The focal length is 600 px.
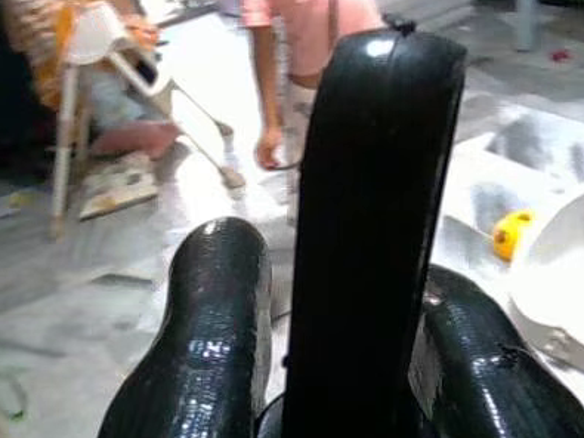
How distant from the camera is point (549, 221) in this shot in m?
1.149

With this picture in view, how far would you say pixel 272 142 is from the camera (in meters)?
1.152

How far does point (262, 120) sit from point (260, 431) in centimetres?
111.9

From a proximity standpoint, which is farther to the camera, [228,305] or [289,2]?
[289,2]

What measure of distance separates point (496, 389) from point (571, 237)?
1224 millimetres

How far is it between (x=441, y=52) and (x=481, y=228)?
146.6cm

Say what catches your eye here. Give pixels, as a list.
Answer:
- glossy black dustpan handle [371,258]

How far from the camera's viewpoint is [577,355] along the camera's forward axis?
1024 millimetres

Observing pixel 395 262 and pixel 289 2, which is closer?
pixel 395 262

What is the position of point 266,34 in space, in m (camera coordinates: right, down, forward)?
(-0.046, -0.335, 1.114)

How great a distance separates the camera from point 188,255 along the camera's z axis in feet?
0.288

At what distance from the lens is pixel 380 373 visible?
0.205 feet

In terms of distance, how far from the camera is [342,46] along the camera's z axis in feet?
0.205

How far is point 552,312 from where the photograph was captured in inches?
42.41

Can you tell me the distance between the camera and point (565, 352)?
41.01 inches

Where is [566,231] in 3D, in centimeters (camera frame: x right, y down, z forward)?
(52.9, 2.5, 116.5)
